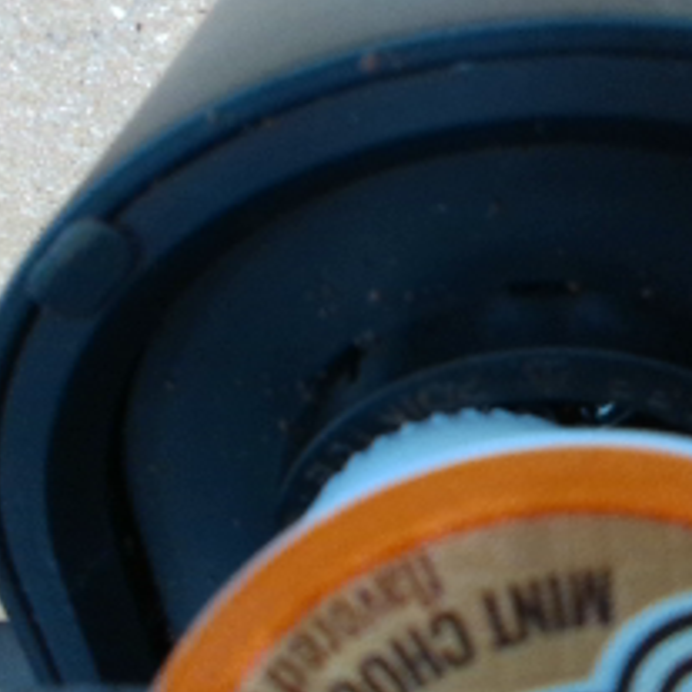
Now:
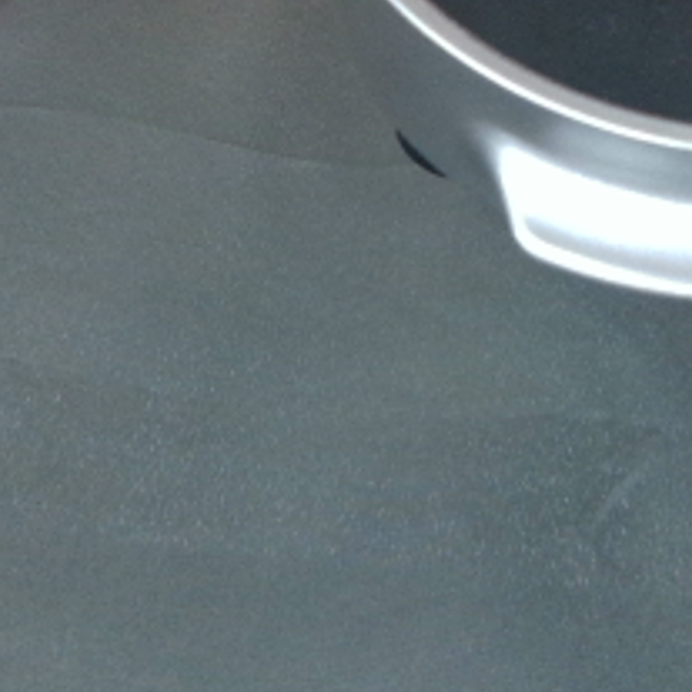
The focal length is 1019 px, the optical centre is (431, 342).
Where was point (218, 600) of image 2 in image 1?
out of view
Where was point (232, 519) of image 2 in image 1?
out of view
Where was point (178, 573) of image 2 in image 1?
out of view
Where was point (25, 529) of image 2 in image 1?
out of view
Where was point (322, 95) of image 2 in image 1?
out of view
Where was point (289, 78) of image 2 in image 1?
out of view
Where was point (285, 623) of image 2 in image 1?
out of view
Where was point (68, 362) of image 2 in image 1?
out of view
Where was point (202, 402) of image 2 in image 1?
out of view
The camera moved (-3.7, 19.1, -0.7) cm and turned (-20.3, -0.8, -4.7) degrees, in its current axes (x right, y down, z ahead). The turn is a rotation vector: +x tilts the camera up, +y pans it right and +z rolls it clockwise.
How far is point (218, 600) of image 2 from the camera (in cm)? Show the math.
Same point in image 1: out of view, so can't triangulate
Depth ~ 32.8 cm
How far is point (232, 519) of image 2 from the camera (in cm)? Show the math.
Same point in image 1: out of view, so can't triangulate
Depth ~ 34.3 cm
